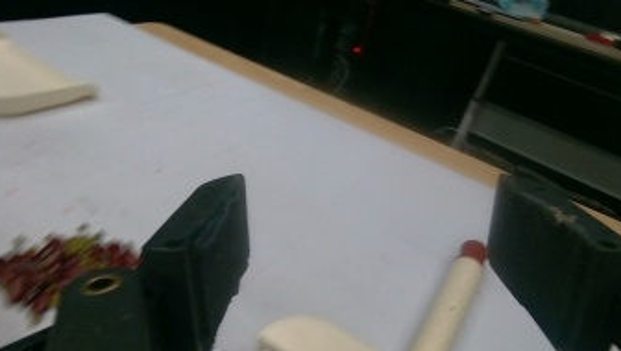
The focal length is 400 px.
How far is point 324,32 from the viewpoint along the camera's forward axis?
194.4 cm

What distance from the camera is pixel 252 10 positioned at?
153.0cm

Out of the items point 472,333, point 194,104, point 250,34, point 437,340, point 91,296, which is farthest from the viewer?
point 250,34

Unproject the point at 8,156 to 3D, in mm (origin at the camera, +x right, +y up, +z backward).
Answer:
(-236, 15, -330)

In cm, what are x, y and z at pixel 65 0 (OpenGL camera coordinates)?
(-74.0, 52.8, -128.3)

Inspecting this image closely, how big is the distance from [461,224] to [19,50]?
516 mm

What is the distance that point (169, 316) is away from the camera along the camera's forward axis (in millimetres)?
69

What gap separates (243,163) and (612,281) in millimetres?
336

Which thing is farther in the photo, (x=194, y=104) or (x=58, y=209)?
(x=194, y=104)

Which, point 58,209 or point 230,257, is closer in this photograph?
point 230,257

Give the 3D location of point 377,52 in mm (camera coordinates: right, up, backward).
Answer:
(341, 615, -2020)

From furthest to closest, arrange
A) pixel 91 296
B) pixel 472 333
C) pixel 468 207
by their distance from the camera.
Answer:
pixel 468 207 → pixel 472 333 → pixel 91 296

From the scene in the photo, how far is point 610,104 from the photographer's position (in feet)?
4.665

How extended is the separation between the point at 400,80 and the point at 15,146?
5.887 feet

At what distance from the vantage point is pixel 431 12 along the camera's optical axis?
108.9cm

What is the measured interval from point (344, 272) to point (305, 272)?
2.9cm

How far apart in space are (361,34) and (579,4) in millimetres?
956

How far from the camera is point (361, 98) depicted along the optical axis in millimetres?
2169

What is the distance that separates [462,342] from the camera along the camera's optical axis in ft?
0.831

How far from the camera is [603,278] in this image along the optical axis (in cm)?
6.4

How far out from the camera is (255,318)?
24.3 cm

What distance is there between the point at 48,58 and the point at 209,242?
0.525 meters

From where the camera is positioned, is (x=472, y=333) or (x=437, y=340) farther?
(x=472, y=333)
